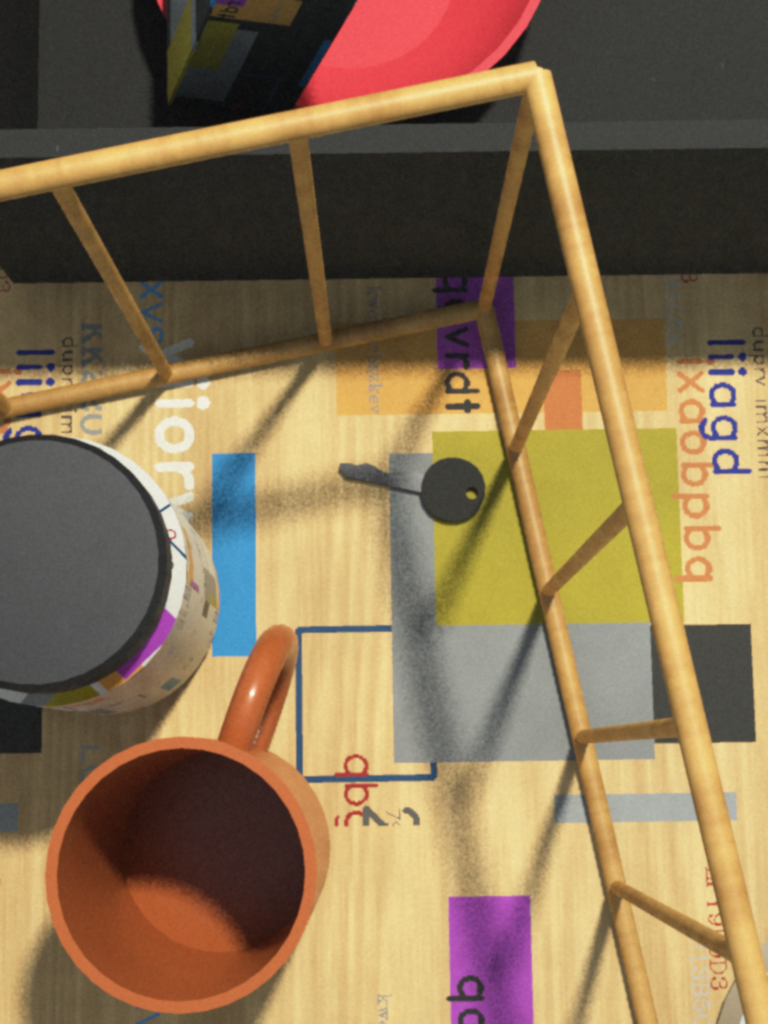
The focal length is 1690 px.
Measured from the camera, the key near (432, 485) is 56 cm away.
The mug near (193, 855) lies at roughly 54 cm from the camera.
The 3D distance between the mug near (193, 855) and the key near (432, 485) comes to 14 cm.
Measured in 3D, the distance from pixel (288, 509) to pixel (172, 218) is 11 cm.
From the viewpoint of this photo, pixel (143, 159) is 37 cm away.
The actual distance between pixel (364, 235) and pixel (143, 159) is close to 16 cm.
